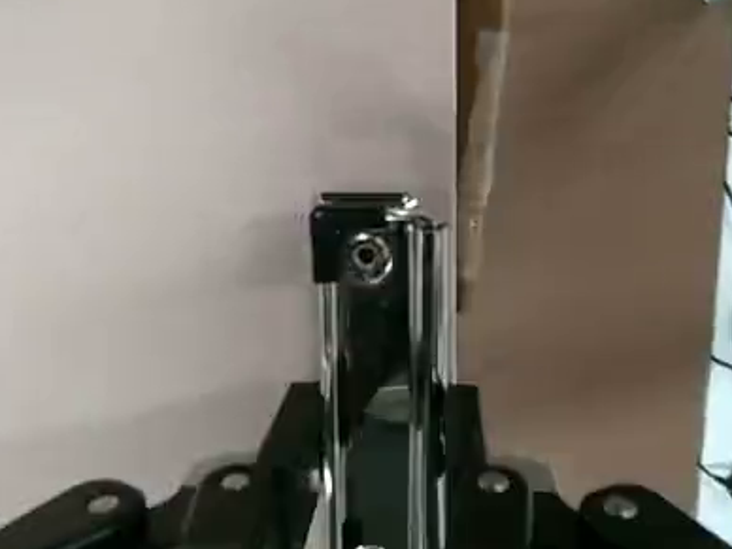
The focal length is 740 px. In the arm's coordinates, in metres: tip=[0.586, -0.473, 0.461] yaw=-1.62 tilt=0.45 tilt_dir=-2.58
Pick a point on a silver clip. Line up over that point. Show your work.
Silver clip: at (370, 374)
Going straight down, the gripper lands at: (387, 423)
Error right in the picture ≈ -0.004 m
Error up in the picture ≈ 0.017 m
Picture right, in the arm's axes = (cos(yaw), sin(yaw)) = (cos(-1.62), sin(-1.62)) = (-0.049, -0.999)
Picture up, in the arm's axes = (-sin(yaw), cos(yaw)) = (0.999, -0.049)
Move = error right × picture right + error up × picture up = -0.004 × (-0.049, -0.999) + 0.017 × (0.999, -0.049) = (0.017, 0.003) m
Goal = tip + move = (0.586, -0.473) + (0.017, 0.003) = (0.603, -0.470) m
Distance to move = √(0.017² + 0.003²) = 0.017 m
Already lined up (within 0.02 m)? 0.017 < 0.02, so yes
